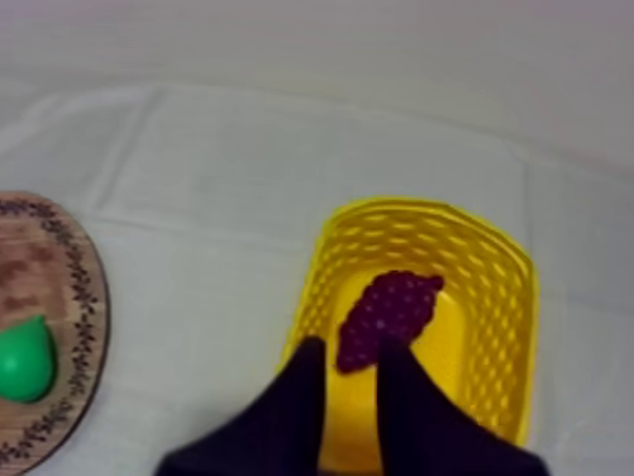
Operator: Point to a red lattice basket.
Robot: not in view
Operator: I want to know how far the yellow basket located at (x=503, y=317) is from the camera. (in cm) Leave out the unit.
Robot: 38.4
Operator: Work out whether point (x=490, y=132) or point (x=17, y=318) is the more distant one.
Robot: point (x=490, y=132)
Operator: How much distance separates the camera from the round wooden board in cm? Leave out the unit.
Robot: 42.9
